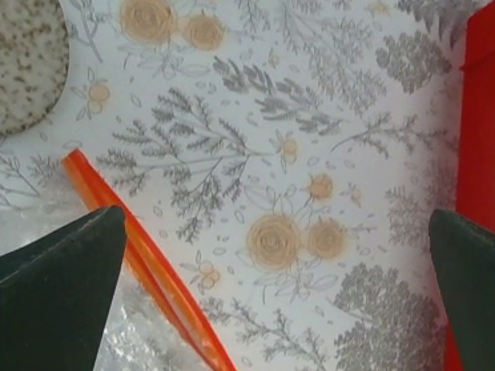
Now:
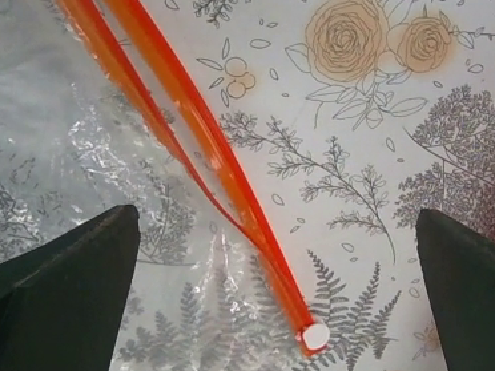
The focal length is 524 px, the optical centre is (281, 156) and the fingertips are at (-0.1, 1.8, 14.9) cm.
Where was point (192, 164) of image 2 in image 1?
[186, 329]
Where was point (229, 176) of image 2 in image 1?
[210, 343]
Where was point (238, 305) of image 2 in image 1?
out of view
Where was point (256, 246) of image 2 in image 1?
out of view
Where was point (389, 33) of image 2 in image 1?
[300, 235]
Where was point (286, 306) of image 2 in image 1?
out of view
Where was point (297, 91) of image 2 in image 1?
[247, 279]
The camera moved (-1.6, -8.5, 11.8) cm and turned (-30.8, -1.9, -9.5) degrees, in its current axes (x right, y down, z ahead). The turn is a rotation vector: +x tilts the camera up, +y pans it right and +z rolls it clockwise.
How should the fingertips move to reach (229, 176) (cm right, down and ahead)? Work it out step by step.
Match in image 1: (210, 343)
Lens distortion: small
Without the rotation = (210, 343) rotated by (30.8, 1.9, 9.5) degrees = (225, 41)
Disparity in y = 41 - 176 = -135 px
Pixels from centre = 41 - 156 = -115 px
Depth = (focal length · move down - pixels from centre · move ahead) / disparity = (524 · (-8.5) - (-115) · 11.8) / (-135) = (-4454 - (-1357)) / (-135) = -3097 / (-135) = 22.9 cm
Right of the camera = (x - centre x) · depth / focal length = (229 - 281) · 22.9 / 524 = -2.3 cm
Down from the camera = (y - centre y) · depth / focal length = (176 - 156) · 22.9 / 524 = 0.9 cm
Offset = (right, down, depth) - fingertips = (-2.3, 0.9, 22.9) - (-0.1, 1.8, 14.9) = (-2.2, -0.9, 8.0) cm
Would closing now pinch that exact spot? no
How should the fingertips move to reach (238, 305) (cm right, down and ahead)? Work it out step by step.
Match in image 1: out of view, so can't triangulate
Depth ≈ 26.9 cm
Right of the camera = (x - centre x) · depth / focal length = (238 - 281) · 26.9 / 524 = -2.2 cm
Down from the camera = (y - centre y) · depth / focal length = (305 - 156) · 26.9 / 524 = 7.6 cm
Offset = (right, down, depth) - fingertips = (-2.2, 7.6, 26.9) - (-0.1, 1.8, 14.9) = (-2.1, 5.8, 12.0) cm
Would closing now pinch that exact spot? no
